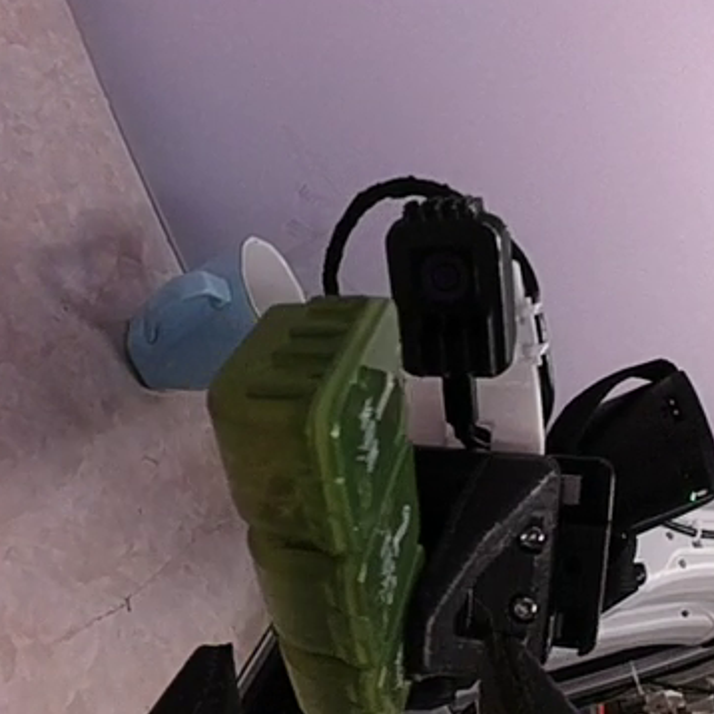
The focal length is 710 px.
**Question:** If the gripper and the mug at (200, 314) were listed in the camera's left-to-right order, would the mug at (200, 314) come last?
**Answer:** No.

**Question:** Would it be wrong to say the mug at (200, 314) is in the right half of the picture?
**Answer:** Yes.

